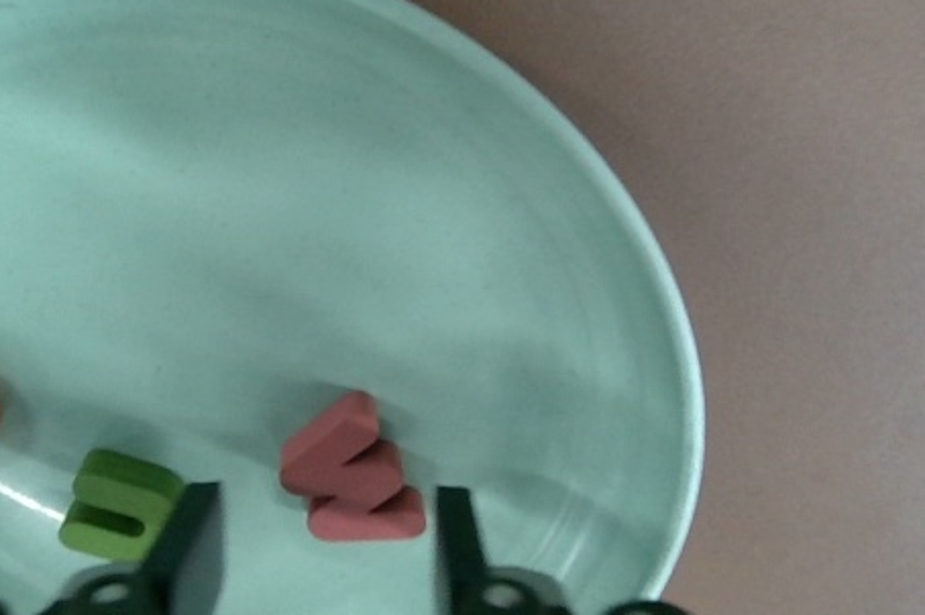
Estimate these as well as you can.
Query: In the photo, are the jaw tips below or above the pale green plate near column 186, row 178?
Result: Below.
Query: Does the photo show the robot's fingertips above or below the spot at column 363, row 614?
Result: Above.
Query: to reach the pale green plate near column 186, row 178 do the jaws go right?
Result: No.
